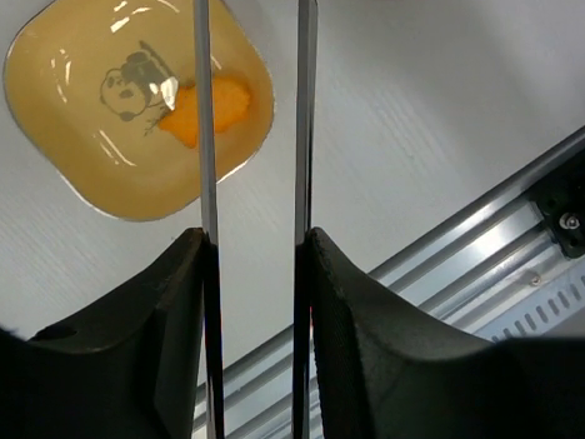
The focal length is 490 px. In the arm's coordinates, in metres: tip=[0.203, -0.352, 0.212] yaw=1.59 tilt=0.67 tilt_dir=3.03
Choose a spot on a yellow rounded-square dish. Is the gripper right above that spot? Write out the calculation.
Yellow rounded-square dish: pixel (96, 69)
Spot straight below the gripper: (229, 152)
Offset right in the image ≈ -0.085 m
Offset up in the image ≈ 0.055 m
Image right, in the arm's axes = (cos(yaw), sin(yaw)) = (cos(1.59), sin(1.59)) = (-0.019, 1.000)
Image up, in the arm's axes = (-sin(yaw), cos(yaw)) = (-1.000, -0.019)
Move = offset right * image right + offset up * image up = -0.085 * (-0.019, 1.000) + 0.055 * (-1.000, -0.019) = (-0.053, -0.086) m
Target = tip + move = (0.203, -0.352) + (-0.053, -0.086) = (0.150, -0.438) m
Distance to move = sqrt((-0.053)^2 + (-0.086)^2) = 0.101 m
Lined up (within 0.02 m)? 0.101 >= 0.02, so no
